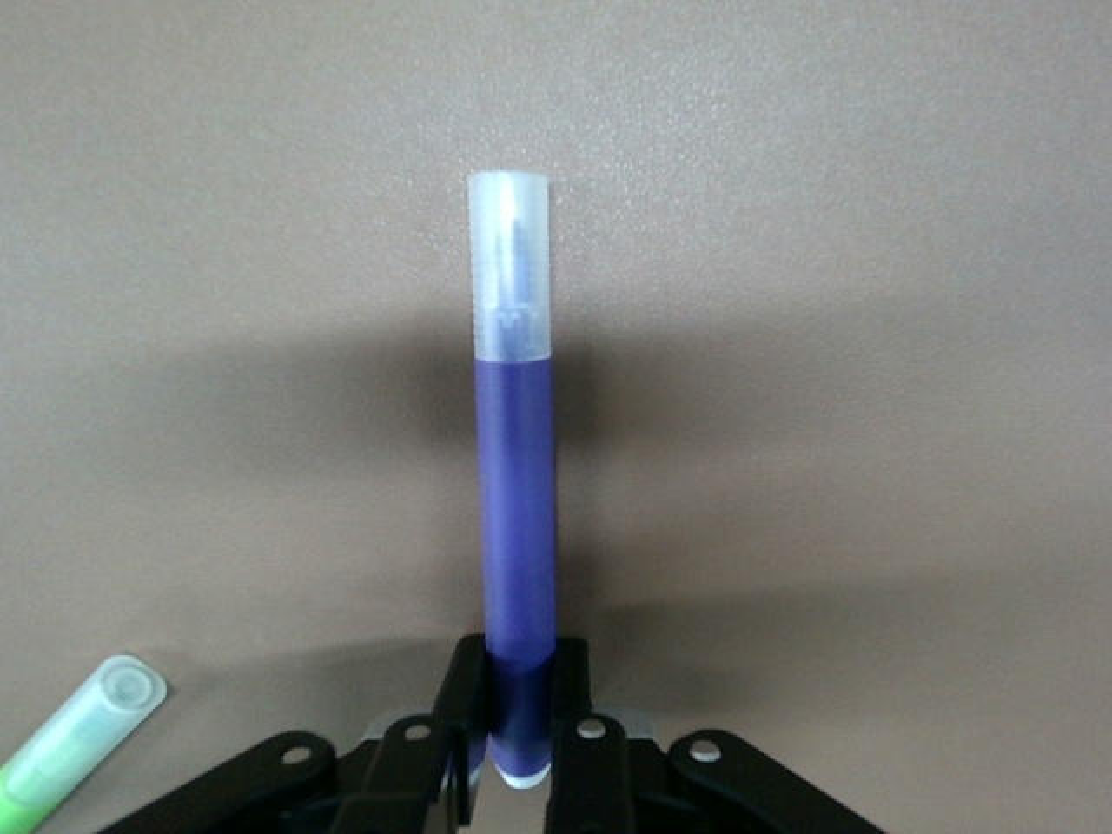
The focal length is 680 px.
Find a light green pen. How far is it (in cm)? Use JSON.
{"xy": [70, 756], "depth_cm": 15.1}
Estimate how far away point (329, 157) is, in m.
0.13
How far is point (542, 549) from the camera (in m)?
0.14
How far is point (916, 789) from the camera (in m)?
0.16
